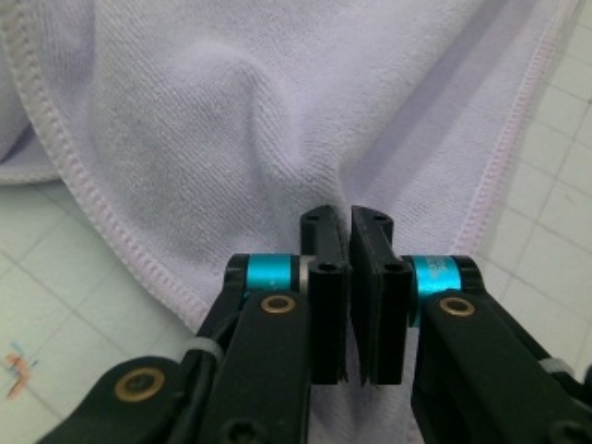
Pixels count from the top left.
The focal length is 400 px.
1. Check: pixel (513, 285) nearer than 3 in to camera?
no
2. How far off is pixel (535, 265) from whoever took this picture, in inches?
It's roughly 4.6 in from the lens.
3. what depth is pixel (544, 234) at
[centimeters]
About 12.1 cm.
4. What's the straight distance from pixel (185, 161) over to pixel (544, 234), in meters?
It's about 0.107 m.
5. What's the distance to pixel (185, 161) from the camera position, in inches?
3.8 in.
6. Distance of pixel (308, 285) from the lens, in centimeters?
Pixel (308, 285) sits about 7.9 cm away.
